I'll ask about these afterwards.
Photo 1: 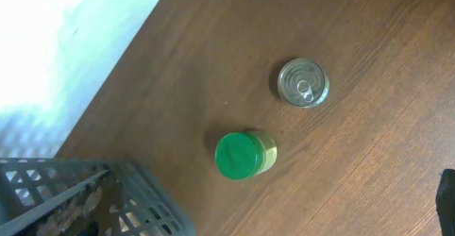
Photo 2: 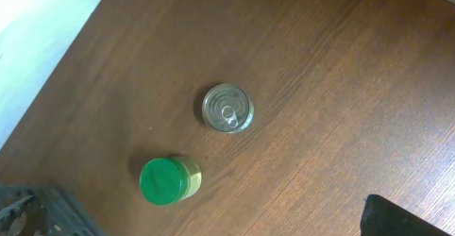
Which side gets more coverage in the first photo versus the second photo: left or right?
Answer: Left
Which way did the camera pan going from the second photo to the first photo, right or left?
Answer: Left
